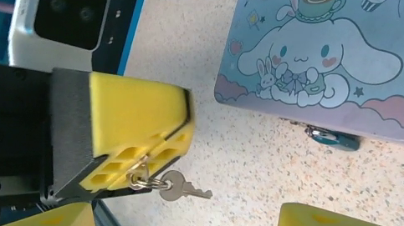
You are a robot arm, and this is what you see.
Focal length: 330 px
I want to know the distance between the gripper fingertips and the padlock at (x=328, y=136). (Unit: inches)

6.8 inches, roughly.

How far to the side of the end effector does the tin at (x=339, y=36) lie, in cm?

For the tin at (x=339, y=36): 9.4 centimeters right.

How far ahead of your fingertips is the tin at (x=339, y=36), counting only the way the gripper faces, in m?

0.125 meters in the pointing direction.

